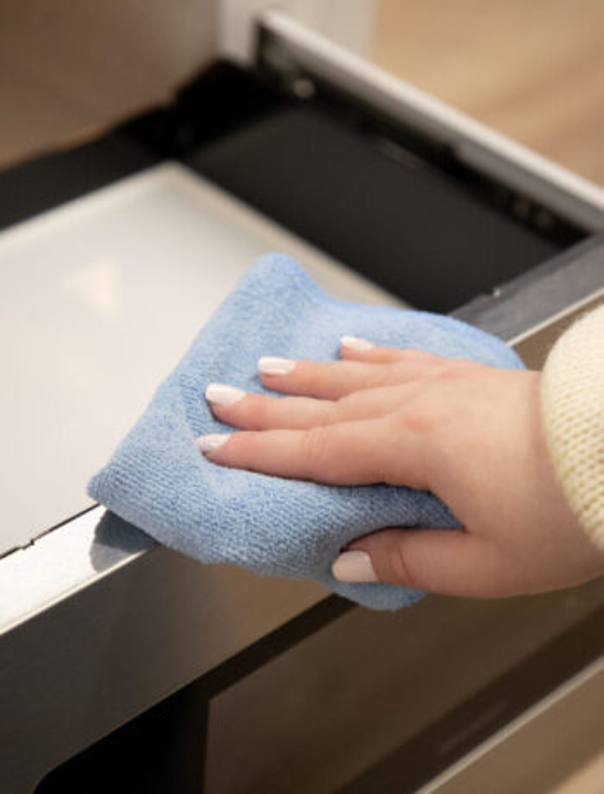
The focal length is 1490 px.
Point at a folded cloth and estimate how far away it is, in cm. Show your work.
Pixel: (254, 499)
Edges: (168, 544), (396, 309)
Apparent size = √((396 - 168)² + (544 - 309)²) = 327 px
Physical size ≈ 12.5 cm
Depth = focal length × physical size / apparent size = 1490 × 12.5 / 327 = 57.0 cm
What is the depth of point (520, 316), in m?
0.662
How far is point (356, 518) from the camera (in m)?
0.568
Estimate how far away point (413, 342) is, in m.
0.638
